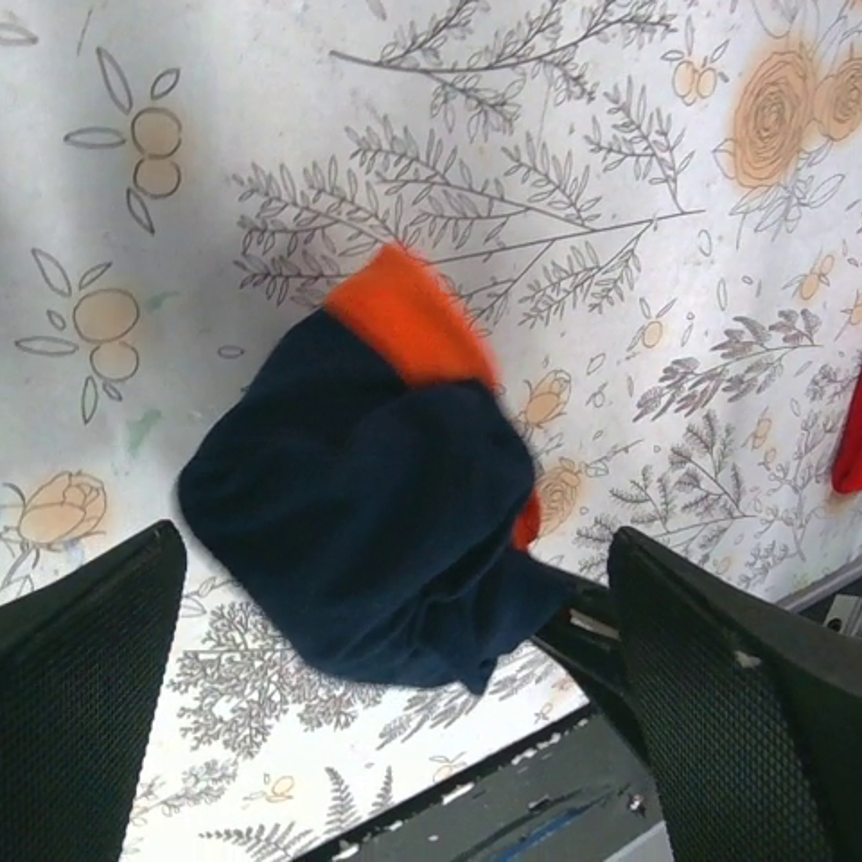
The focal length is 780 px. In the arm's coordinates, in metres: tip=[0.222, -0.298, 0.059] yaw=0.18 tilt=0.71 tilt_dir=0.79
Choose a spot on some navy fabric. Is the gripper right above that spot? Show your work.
Navy fabric: at (356, 483)
Where the gripper would land: (398, 536)
Offset right in the image ≈ -0.010 m
Offset up in the image ≈ 0.016 m
Image right, in the arm's axes = (cos(yaw), sin(yaw)) = (cos(0.18), sin(0.18)) = (0.984, 0.179)
Image up, in the arm's axes = (-sin(yaw), cos(yaw)) = (-0.179, 0.984)
Move = offset right × image right + offset up × image up = -0.010 × (0.984, 0.179) + 0.016 × (-0.179, 0.984) = (-0.013, 0.014) m
Goal = tip + move = (0.222, -0.298) + (-0.013, 0.014) = (0.209, -0.284) m
Length of the move = √((-0.013)² + 0.014²) = 0.019 m
Lined up (within 0.02 m)? 0.019 < 0.02, so yes
